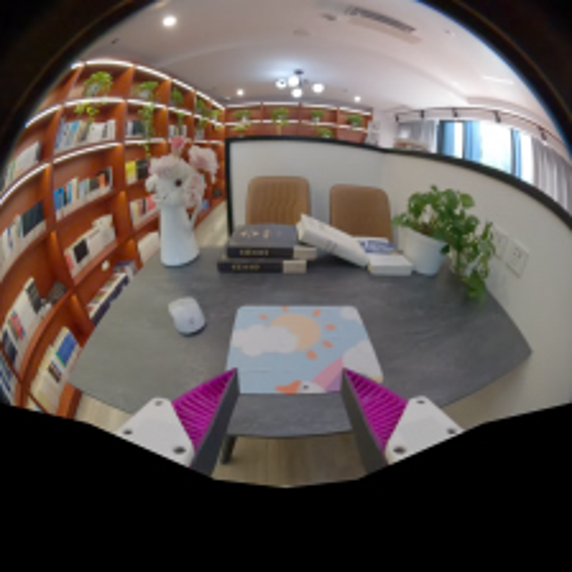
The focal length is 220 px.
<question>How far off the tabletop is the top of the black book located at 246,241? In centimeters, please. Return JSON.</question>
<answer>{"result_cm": 7.1}</answer>
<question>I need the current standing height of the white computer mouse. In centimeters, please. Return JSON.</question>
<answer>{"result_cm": 4.5}</answer>
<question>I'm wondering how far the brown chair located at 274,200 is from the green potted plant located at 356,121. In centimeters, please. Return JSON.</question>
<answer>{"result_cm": 390.7}</answer>
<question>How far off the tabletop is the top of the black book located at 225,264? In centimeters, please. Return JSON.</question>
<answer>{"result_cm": 3.2}</answer>
